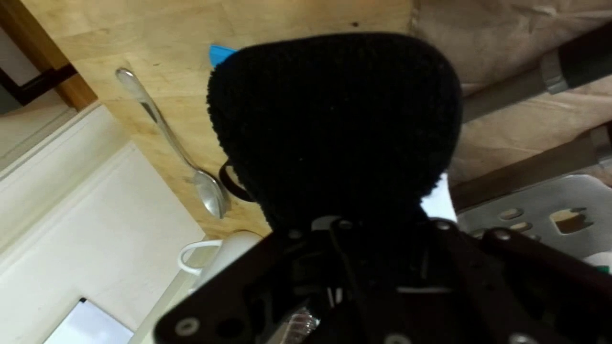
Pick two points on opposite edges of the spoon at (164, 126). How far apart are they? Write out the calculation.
Real size: about 19.1 cm
Opposite edges: (125, 68), (224, 213)
Size in the image = sqrt((224 - 125)^2 + (213 - 68)^2) = 176 px
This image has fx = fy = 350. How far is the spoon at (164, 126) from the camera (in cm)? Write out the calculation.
Depth = focal length * real size / size in the image = 350 * 19.1 / 176 = 38.0 cm
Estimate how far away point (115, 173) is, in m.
1.662
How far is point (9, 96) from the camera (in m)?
1.594
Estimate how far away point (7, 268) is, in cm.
133.0
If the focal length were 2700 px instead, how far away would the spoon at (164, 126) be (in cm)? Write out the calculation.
Depth = focal length * real size / size in the image = 2700 * 19.1 / 176 = 293.0 cm
